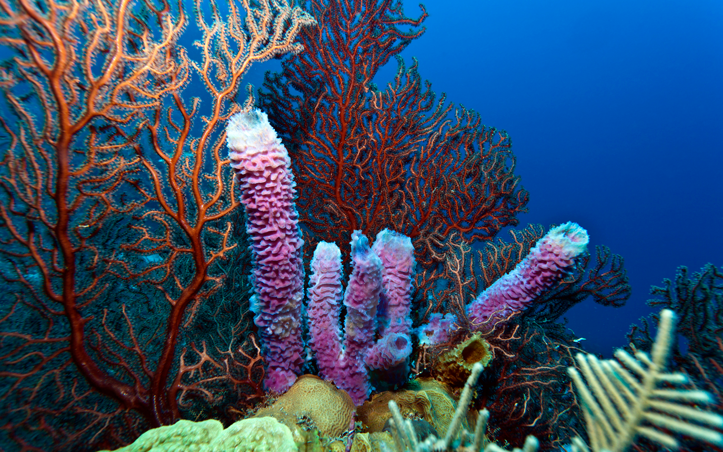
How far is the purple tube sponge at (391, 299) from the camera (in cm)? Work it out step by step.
Opposite edges: (395, 231), (386, 369)
Real size ≈ 22.8 cm
Size in the image = √((395 - 386)² + (369 - 231)²) = 138 px
Focal length ≈ 430 px
Depth = focal length · real size / size in the image = 430 · 22.8 / 138 = 71.0 cm
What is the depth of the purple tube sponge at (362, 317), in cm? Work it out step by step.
Opposite edges: (368, 241), (350, 396)
Real size ≈ 23.4 cm
Size in the image = √((368 - 350)² + (396 - 241)²) = 156 px
Depth = focal length · real size / size in the image = 430 · 23.4 / 156 = 64.5 cm
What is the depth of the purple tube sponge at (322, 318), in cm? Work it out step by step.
Opposite edges: (325, 242), (325, 378)
Real size ≈ 20.9 cm
Size in the image = 378 - 242 = 136 px
Depth = focal length · real size / size in the image = 430 · 20.9 / 136 = 66.1 cm
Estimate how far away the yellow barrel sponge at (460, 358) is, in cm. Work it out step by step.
Opposite edges: (438, 378), (488, 344)
Real size ≈ 9.6 cm
Size in the image = √((488 - 438)² + (378 - 344)²) = 60 px
Depth = focal length · real size / size in the image = 430 · 9.6 / 60 = 68.8 cm
